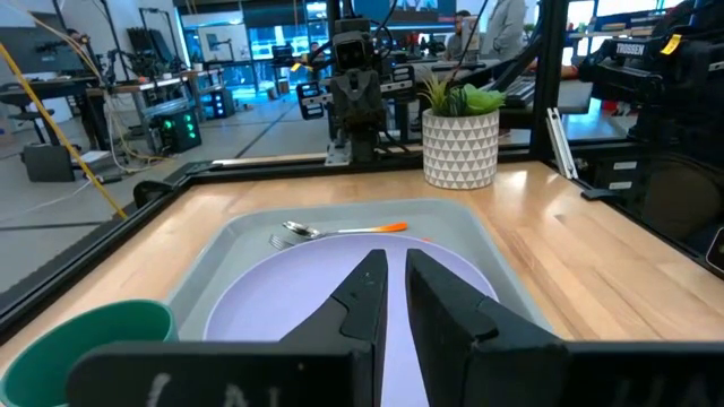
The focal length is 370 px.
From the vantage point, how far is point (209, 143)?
4370 millimetres

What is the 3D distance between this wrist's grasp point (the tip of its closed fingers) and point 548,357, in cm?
7.2

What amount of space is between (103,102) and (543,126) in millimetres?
4466

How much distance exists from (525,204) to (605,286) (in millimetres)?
215

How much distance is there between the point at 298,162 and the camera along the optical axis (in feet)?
2.65

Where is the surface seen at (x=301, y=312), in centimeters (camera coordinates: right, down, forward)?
(-6.2, 10.3, 35.8)

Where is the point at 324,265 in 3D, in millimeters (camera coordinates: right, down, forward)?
(-46, 66, 416)

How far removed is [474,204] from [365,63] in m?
0.28

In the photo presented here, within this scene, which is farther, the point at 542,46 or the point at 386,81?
the point at 542,46

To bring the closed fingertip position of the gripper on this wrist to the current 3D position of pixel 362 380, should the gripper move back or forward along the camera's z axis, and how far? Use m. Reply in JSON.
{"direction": "back", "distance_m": 0.064}

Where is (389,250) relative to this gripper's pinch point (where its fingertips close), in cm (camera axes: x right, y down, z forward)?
(1.8, 3.1, 31.4)

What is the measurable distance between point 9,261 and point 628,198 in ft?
9.76

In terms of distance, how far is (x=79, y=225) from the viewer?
251.3cm

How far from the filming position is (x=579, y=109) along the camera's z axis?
2.859 ft

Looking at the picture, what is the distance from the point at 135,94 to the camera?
3.98m

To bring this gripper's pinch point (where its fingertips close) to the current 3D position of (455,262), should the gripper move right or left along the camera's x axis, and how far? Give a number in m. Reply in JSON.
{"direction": "right", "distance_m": 0.082}

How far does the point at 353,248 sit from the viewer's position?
427 millimetres

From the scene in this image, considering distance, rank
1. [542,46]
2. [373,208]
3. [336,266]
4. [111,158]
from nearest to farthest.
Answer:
[336,266]
[373,208]
[542,46]
[111,158]

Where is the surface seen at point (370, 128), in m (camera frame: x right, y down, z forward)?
(0.011, -0.161, 0.745)

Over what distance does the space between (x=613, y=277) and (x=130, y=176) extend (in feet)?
13.19

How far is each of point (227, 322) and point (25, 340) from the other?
0.21 m

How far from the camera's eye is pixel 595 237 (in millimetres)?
462

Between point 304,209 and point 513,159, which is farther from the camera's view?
point 513,159

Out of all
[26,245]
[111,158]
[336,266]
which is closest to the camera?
[336,266]

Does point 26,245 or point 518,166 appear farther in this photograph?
point 26,245

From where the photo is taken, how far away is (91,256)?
18.67 inches

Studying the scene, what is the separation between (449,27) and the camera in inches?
57.24
